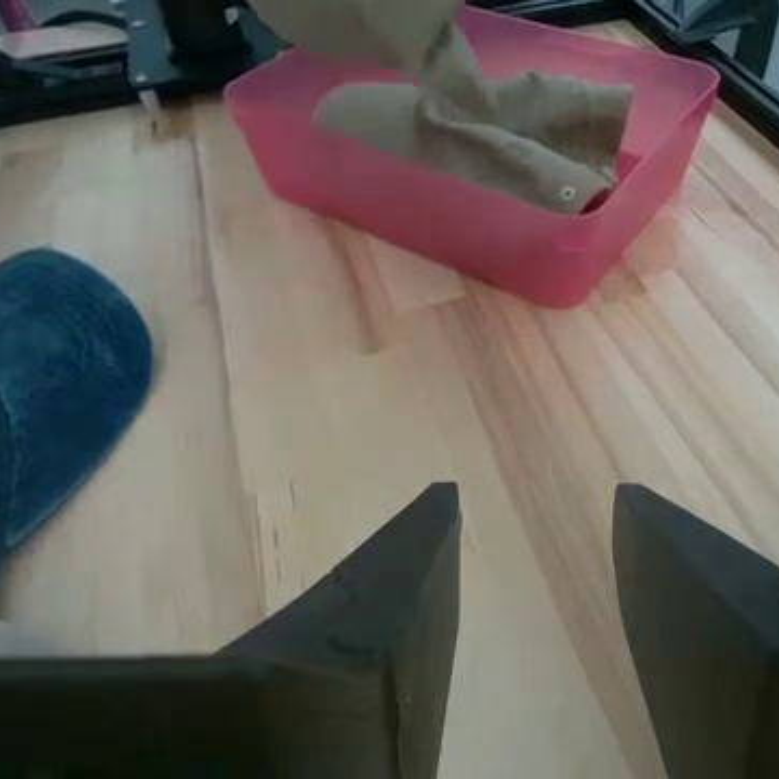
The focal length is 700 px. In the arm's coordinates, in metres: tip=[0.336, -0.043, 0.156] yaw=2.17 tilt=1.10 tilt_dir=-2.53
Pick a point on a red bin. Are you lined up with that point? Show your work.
Red bin: pixel (658, 161)
Going straight down, the gripper lands: below the image
Error right in the image: about 0.083 m
Error up in the image: about 0.294 m
Image right, in the arm's axes = (cos(yaw), sin(yaw)) = (cos(2.17), sin(2.17)) = (-0.564, 0.826)
Image up, in the arm's axes = (-sin(yaw), cos(yaw)) = (-0.826, -0.564)
Move = error right * image right + error up * image up = 0.083 * (-0.564, 0.826) + 0.294 * (-0.826, -0.564) = (-0.290, -0.097) m
Target = tip + move = (0.336, -0.043) + (-0.290, -0.097) = (0.046, -0.140) m
Length of the move = sqrt((-0.290)^2 + (-0.097)^2) = 0.306 m
Lined up (within 0.02 m)? 0.306 >= 0.02, so no
